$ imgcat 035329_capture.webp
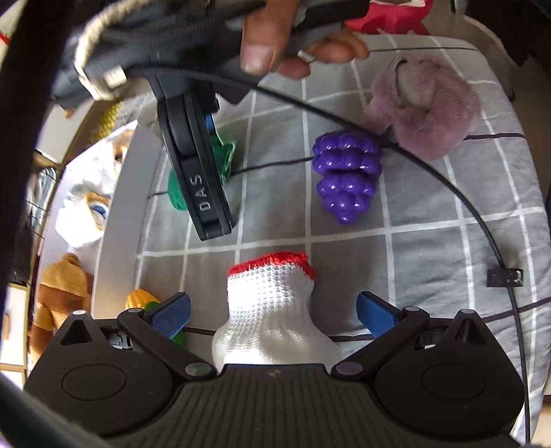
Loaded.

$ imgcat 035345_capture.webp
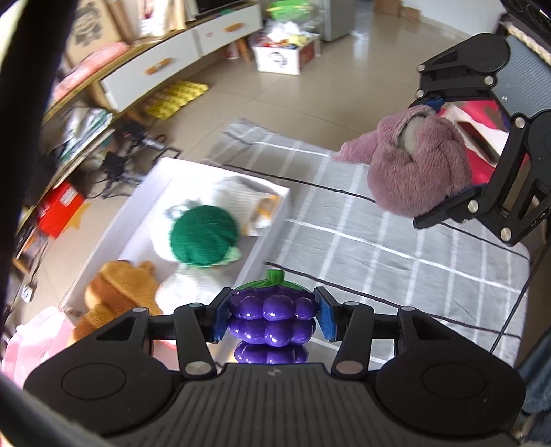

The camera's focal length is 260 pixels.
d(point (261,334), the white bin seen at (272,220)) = 201 mm.
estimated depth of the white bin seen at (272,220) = 313 mm.
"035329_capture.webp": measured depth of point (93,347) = 60 mm.
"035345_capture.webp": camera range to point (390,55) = 1261 mm.
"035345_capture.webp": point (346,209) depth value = 338 mm.
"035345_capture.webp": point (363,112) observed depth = 949 mm.
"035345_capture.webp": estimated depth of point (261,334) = 125 mm.
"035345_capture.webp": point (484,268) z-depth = 262 mm.
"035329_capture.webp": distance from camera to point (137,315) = 91 mm.
